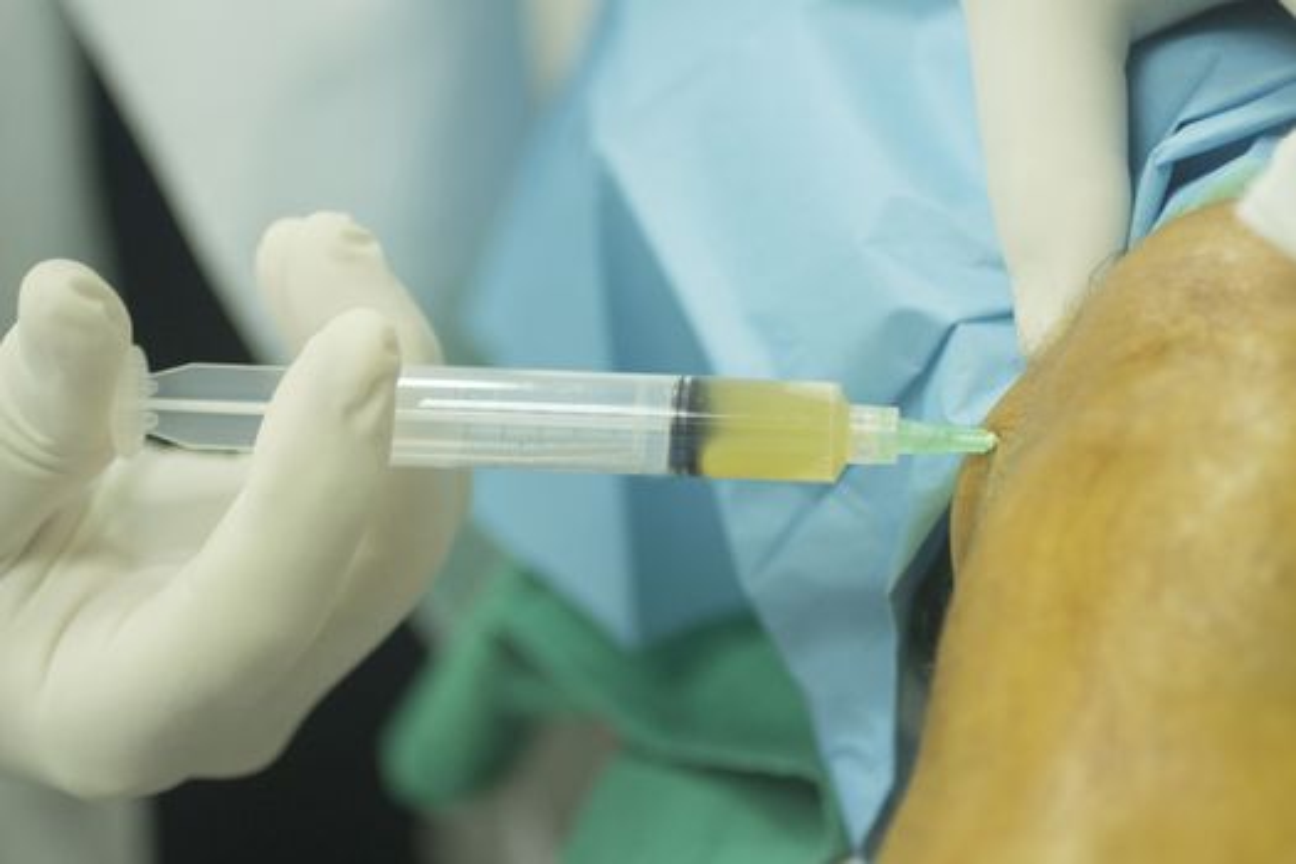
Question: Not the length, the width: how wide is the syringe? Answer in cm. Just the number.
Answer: 1.5

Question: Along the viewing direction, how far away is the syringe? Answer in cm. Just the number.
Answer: 41.2

